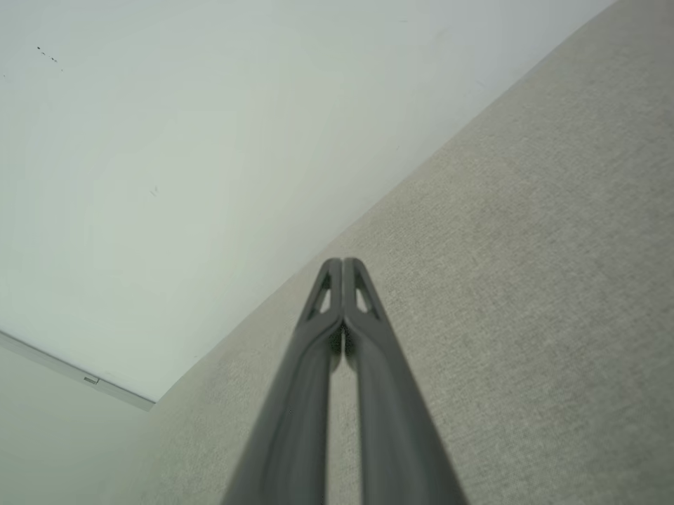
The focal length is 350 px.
**Tell me how far into the scene point x=248, y=336 sits, measured from the camera.
(A) 502 millimetres
(B) 1094 millimetres**
A

**How much distance lies between point x=578, y=412 and point x=46, y=189, point to point?
(A) 453 millimetres
(B) 884 millimetres**
B

**What's the z-distance of point x=46, y=189 from the camera?
(A) 1064 millimetres
(B) 671 millimetres**
B

**Roughly how far is point x=109, y=378 from point x=194, y=459 in the actual scene?
(A) 784 millimetres
(B) 499 millimetres**
A

